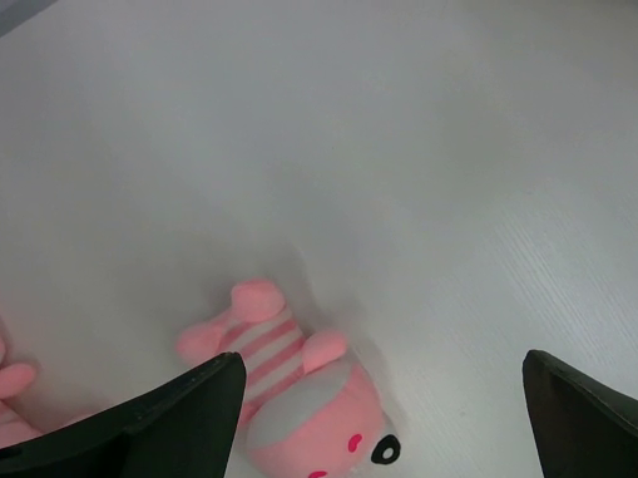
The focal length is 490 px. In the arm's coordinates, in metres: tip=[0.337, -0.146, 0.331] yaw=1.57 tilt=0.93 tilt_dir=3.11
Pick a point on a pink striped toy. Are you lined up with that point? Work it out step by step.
Pink striped toy: at (315, 420)
Going straight down, the gripper lands at: (376, 341)
Gap right in the picture ≈ -0.049 m
Gap up in the picture ≈ -0.059 m
Picture right, in the arm's axes = (cos(yaw), sin(yaw)) = (cos(1.57), sin(1.57)) = (0.001, 1.000)
Picture up, in the arm's axes = (-sin(yaw), cos(yaw)) = (-1.000, 0.001)
Move = gap right * picture right + gap up * picture up = -0.049 * (0.001, 1.000) + (-0.059) * (-1.000, 0.001) = (0.059, -0.049) m
New position = tip + move = (0.337, -0.146) + (0.059, -0.049) = (0.396, -0.195) m
Length of the move = sqrt(0.059^2 + (-0.049)^2) = 0.077 m
Lined up (within 0.02 m)? 0.077 >= 0.02, so no
